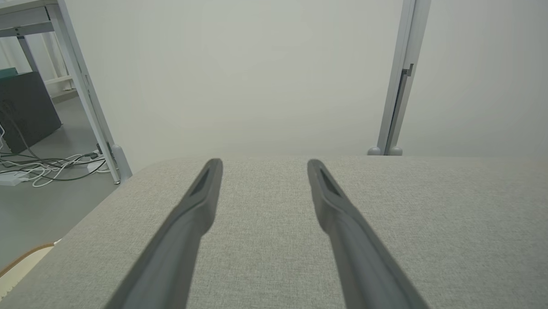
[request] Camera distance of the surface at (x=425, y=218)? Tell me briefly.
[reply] The surface at (x=425, y=218) is at a depth of 28.6 centimeters.
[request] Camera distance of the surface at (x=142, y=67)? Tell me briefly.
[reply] The surface at (x=142, y=67) is at a depth of 68.7 centimeters.
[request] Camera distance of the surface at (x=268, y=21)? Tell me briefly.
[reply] The surface at (x=268, y=21) is at a depth of 59.2 centimeters.
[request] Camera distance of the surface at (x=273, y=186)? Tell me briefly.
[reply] The surface at (x=273, y=186) is at a depth of 36.8 centimeters.
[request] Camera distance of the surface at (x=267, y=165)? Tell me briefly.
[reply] The surface at (x=267, y=165) is at a depth of 42.9 centimeters.
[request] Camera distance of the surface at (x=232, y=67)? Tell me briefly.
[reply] The surface at (x=232, y=67) is at a depth of 66.1 centimeters.
